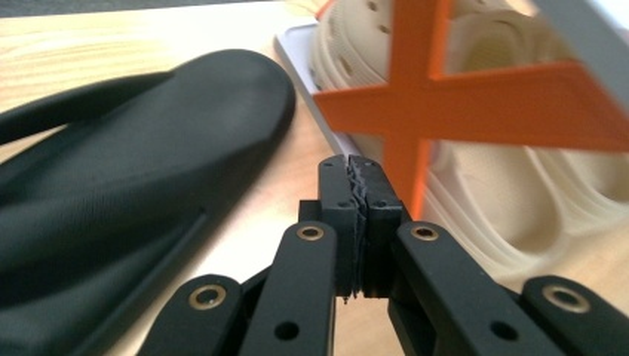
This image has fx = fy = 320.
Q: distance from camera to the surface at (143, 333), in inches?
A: Around 6.8 inches.
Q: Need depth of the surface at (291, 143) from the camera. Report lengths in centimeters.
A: Around 25.2 centimeters.
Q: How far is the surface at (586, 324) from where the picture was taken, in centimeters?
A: Around 5.1 centimeters.
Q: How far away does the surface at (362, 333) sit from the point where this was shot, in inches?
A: Around 8.0 inches.
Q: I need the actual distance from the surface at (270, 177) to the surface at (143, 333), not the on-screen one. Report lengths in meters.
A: Around 0.121 meters.
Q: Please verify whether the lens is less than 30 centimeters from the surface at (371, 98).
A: Yep.
